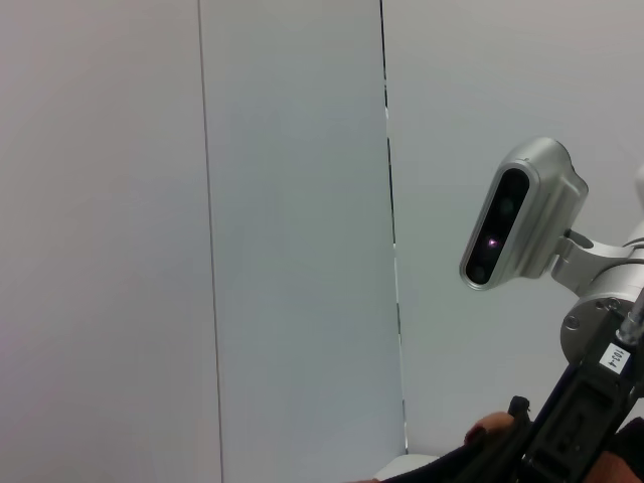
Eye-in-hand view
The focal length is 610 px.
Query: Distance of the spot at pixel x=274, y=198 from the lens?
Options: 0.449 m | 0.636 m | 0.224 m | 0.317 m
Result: 0.636 m
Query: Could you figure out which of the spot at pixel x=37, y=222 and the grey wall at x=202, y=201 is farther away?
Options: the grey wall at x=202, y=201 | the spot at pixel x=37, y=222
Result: the grey wall at x=202, y=201
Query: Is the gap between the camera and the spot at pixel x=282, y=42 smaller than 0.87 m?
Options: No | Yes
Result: Yes
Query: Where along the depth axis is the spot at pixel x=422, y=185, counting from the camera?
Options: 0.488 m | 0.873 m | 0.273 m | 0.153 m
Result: 0.873 m
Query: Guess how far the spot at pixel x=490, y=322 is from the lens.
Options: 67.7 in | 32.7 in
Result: 32.7 in
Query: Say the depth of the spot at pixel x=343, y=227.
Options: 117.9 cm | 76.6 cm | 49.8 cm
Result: 76.6 cm
